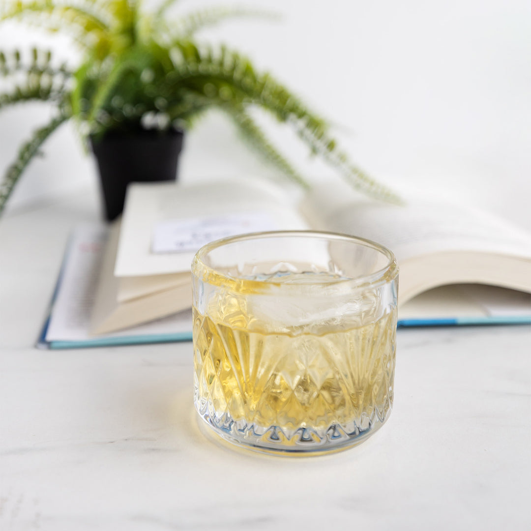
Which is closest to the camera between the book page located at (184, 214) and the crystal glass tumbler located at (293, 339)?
the crystal glass tumbler
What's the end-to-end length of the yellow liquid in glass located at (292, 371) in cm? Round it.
8 cm
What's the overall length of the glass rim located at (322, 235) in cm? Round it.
9 cm
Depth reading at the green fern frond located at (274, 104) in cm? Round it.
63 cm
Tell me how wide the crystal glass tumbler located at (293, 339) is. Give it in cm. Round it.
8 cm
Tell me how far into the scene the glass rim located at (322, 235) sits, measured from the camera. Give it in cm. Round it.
41 cm
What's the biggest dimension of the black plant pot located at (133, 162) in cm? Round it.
7 cm
